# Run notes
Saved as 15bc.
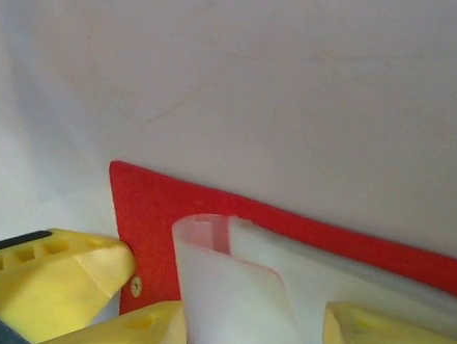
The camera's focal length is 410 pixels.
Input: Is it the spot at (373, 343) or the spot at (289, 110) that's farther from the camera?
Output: spot at (289, 110)
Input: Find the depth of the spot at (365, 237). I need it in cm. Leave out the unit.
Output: 9.1
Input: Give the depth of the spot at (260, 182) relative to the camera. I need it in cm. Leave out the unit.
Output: 11.3
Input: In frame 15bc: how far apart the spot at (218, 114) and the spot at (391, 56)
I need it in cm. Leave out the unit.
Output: 5.4
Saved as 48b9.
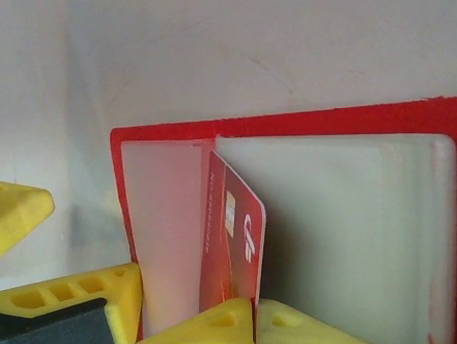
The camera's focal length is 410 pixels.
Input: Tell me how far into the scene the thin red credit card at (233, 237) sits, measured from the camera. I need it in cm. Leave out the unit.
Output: 11.3
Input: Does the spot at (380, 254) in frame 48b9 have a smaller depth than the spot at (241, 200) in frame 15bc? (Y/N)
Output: Y
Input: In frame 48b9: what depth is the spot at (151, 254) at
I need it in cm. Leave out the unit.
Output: 17.2
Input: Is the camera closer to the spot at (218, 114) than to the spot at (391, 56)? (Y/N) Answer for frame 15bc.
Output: N
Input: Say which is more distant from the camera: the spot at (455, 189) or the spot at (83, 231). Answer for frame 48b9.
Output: spot at (83, 231)
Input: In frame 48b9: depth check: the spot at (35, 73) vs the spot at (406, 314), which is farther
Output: spot at (35, 73)
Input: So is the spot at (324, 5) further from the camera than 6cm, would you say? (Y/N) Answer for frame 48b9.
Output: Y
